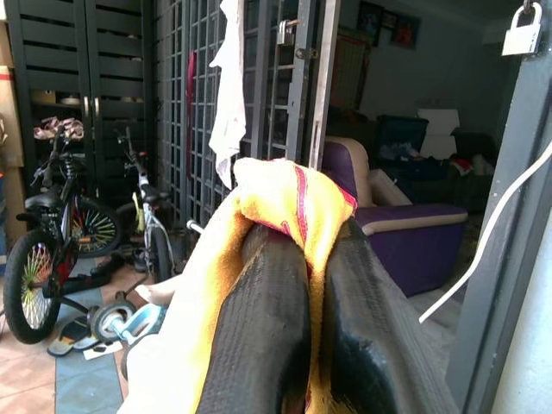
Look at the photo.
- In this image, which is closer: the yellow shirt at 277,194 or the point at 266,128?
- the yellow shirt at 277,194
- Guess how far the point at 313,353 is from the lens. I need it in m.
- 0.068 m
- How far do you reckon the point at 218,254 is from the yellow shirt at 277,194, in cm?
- 2.1 cm
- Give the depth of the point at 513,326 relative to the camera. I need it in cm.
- 65.6 cm
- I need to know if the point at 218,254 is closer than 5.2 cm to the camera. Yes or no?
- no
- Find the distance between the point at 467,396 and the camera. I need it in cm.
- 71.7 cm
